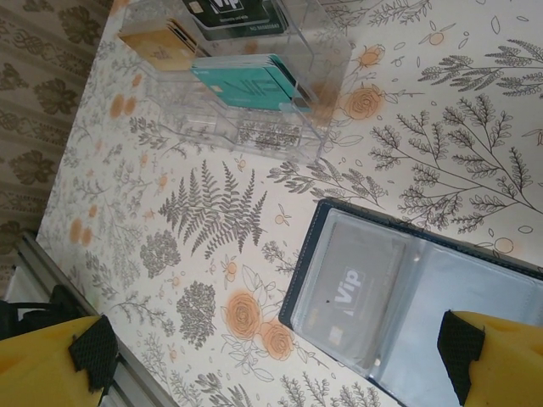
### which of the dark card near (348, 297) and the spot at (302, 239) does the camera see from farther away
The spot at (302, 239).

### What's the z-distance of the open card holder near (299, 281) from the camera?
Roughly 0.256 m.

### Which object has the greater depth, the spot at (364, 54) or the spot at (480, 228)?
The spot at (364, 54).

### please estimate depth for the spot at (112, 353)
Roughly 0.093 m.

